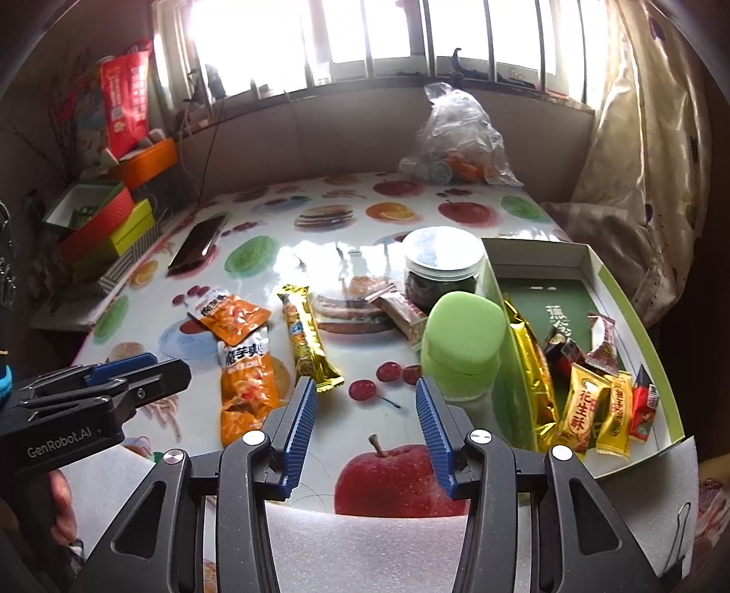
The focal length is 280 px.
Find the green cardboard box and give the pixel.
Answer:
(634, 315)

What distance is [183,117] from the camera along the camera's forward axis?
51.6 centimetres

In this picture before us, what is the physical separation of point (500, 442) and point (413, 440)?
116 millimetres

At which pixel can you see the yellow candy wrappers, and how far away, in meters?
(582, 408), 0.141 meters

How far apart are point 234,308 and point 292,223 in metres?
0.199

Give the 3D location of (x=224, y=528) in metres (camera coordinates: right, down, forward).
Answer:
(-0.030, 0.046, 0.040)

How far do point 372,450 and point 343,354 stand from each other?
0.286ft

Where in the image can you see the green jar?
(463,347)

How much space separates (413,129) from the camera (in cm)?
53.0

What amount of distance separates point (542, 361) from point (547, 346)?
30mm

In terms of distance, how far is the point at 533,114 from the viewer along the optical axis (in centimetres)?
45.7

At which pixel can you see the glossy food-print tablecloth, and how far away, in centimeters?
(256,256), 36.6 centimeters

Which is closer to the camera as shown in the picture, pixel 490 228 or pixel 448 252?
pixel 448 252

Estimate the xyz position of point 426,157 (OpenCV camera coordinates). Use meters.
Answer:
(0.121, -0.295, 0.476)

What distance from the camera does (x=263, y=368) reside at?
8.79 inches

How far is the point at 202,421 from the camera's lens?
19.6 centimetres

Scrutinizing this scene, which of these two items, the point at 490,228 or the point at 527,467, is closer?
the point at 527,467

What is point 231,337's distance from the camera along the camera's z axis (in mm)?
251

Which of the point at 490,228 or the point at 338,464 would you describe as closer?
the point at 338,464

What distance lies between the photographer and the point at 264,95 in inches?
19.70

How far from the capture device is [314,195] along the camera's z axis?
0.508 m
